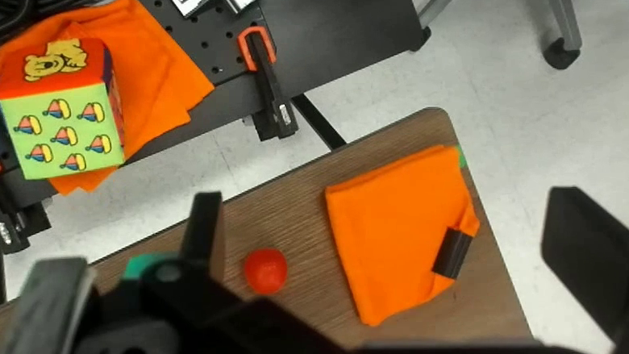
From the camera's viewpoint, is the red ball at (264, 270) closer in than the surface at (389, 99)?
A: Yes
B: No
A
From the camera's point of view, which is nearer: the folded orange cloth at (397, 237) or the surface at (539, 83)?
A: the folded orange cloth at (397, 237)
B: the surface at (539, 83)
A
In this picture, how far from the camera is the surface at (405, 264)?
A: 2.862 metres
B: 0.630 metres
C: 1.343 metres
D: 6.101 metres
B
